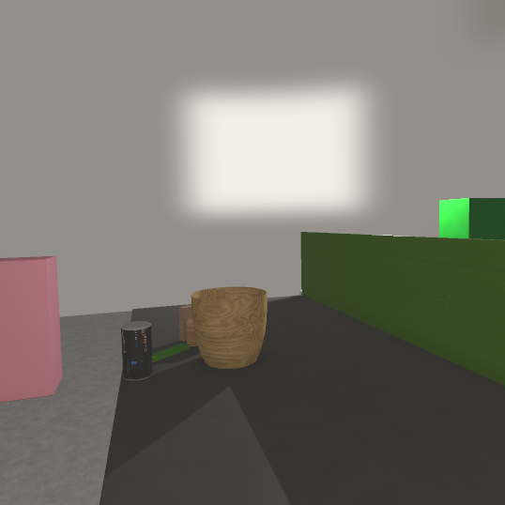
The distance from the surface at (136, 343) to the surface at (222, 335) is 193mm.
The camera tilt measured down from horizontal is 5°.
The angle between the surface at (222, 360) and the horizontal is 70°.
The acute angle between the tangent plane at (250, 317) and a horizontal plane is 87°.
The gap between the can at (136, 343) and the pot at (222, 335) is 102mm.
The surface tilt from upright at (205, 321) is 3°.
